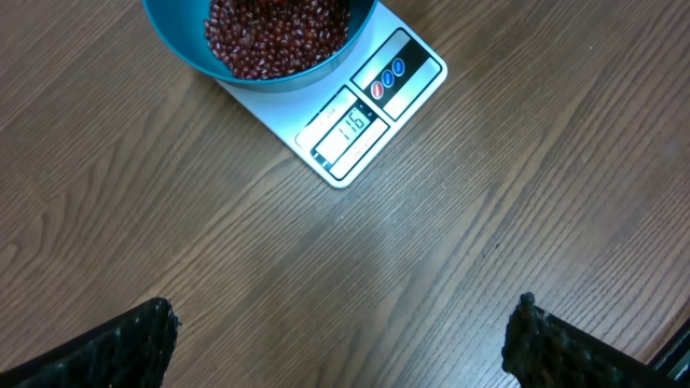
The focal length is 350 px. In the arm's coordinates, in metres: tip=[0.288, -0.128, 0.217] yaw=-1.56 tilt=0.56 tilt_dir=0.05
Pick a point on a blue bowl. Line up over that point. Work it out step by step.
Blue bowl: at (178, 16)
Spot straight below the gripper: (352, 258)
Gap right in the image ~ -0.132 m
Gap up in the image ~ 0.185 m
Image right, in the arm's axes = (cos(yaw), sin(yaw)) = (cos(-1.56), sin(-1.56)) = (0.011, -1.000)
Image up, in the arm's axes = (-sin(yaw), cos(yaw)) = (1.000, 0.011)
Move = gap right * image right + gap up * image up = -0.132 * (0.011, -1.000) + 0.185 * (1.000, 0.011) = (0.184, 0.134) m
Goal = tip + move = (0.288, -0.128) + (0.184, 0.134) = (0.472, 0.006) m
Distance to move = sqrt(0.184**2 + 0.134**2) = 0.228 m
Lined up already (within 0.02 m)? 0.228 >= 0.02, so no
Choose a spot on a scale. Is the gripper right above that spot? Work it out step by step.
Scale: at (336, 119)
Spot straight below the gripper: (352, 258)
Gap right in the image ~ -0.014 m
Gap up in the image ~ 0.123 m
Image right, in the arm's axes = (cos(yaw), sin(yaw)) = (cos(-1.56), sin(-1.56)) = (0.011, -1.000)
Image up, in the arm's axes = (-sin(yaw), cos(yaw)) = (1.000, 0.011)
Move = gap right * image right + gap up * image up = -0.014 * (0.011, -1.000) + 0.123 * (1.000, 0.011) = (0.123, 0.015) m
Goal = tip + move = (0.288, -0.128) + (0.123, 0.015) = (0.411, -0.113) m
Distance to move = sqrt(0.123**2 + 0.015**2) = 0.124 m
Lined up (within 0.02 m)? 0.124 >= 0.02, so no
